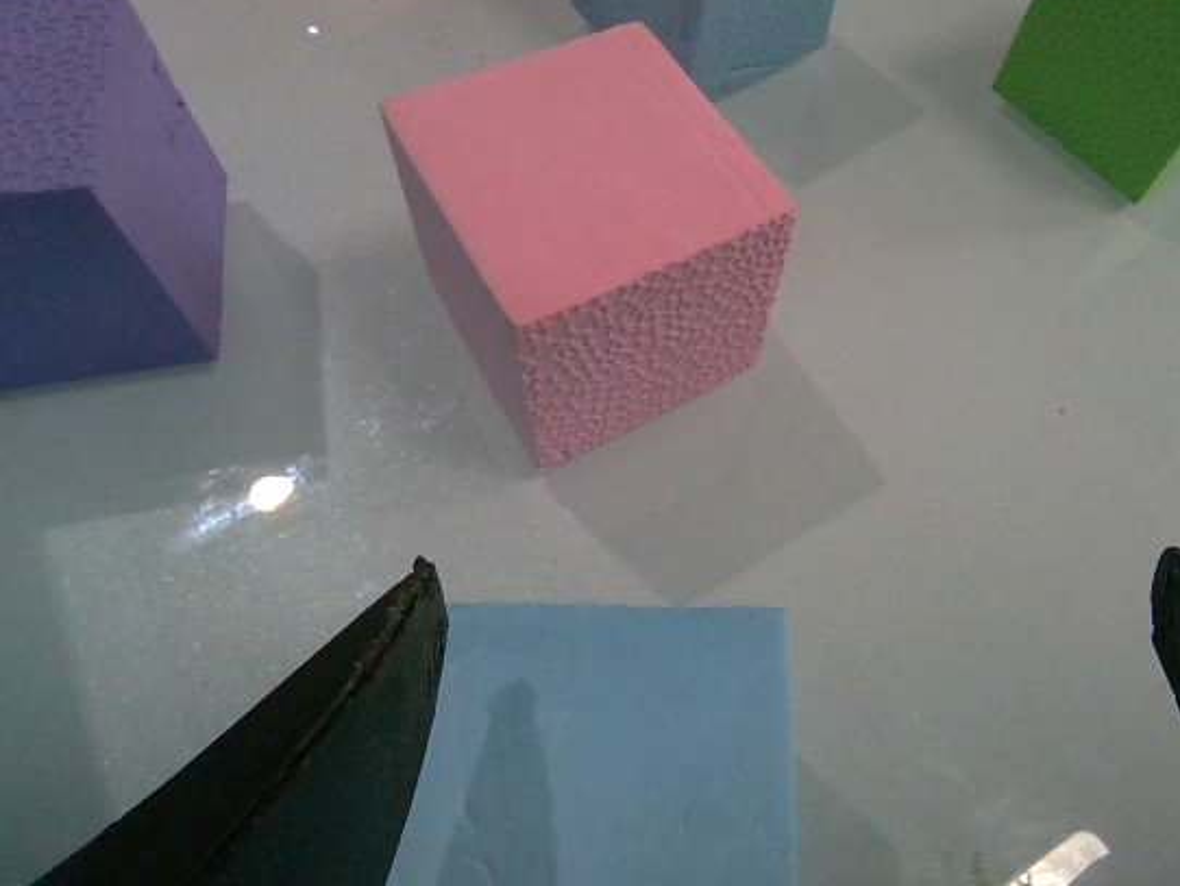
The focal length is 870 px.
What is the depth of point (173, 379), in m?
0.203
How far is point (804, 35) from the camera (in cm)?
27.1
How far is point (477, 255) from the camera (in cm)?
15.2
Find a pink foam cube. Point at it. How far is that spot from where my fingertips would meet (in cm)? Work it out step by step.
Where the fingertips would meet: pixel (773, 559), depth ≈ 10.2 cm
Pink foam cube: pixel (591, 234), depth ≈ 15.6 cm
Forward = object depth - fingertip depth = 15.6 - 10.2 = 5.4 cm
Right of the fingertips ≈ -2.8 cm
Down from the fingertips ≈ -4.7 cm
Distance = √(forward² + right² + down²) = √(5.4² + (-2.8)² + (-4.7)²) = 7.7 cm
